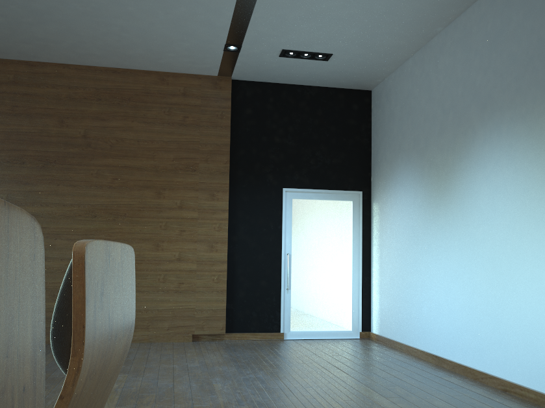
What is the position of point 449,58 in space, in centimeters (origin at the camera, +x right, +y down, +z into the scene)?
(193, -158, 622)

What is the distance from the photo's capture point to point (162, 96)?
317 inches

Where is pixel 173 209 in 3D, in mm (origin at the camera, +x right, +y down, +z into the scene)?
(-1357, 72, 7923)

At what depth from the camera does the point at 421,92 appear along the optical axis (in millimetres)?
6905

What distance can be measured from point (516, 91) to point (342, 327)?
14.7 feet

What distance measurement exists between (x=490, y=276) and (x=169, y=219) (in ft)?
14.3

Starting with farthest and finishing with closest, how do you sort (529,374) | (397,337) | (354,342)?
(354,342)
(397,337)
(529,374)

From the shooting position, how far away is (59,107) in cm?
780

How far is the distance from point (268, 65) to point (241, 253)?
8.55ft

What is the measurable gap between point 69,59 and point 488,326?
20.0 feet

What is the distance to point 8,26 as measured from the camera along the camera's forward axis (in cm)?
666

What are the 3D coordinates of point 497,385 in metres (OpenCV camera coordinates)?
(1.99, 1.61, 5.01)

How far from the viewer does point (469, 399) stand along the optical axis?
459cm

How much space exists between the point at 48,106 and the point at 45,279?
2.30 meters

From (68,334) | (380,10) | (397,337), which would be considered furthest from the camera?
(397,337)

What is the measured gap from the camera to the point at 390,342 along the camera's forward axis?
750cm

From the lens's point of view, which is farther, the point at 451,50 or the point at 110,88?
the point at 110,88

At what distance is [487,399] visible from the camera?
4.62 meters

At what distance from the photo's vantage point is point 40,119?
305 inches

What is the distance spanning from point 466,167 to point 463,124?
46cm

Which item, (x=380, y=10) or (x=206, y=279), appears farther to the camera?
(x=206, y=279)

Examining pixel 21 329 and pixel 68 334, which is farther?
pixel 68 334

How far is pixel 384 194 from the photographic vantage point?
26.3 ft
